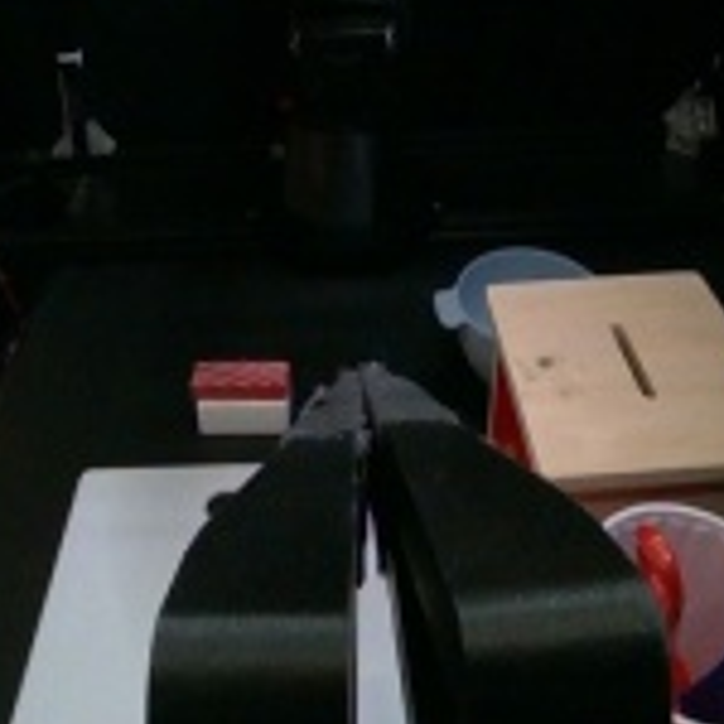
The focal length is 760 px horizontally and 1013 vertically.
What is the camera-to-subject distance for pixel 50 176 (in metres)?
0.835

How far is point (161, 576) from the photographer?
482 millimetres

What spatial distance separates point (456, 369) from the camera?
0.628 metres

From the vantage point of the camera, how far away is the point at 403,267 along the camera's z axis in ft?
2.415
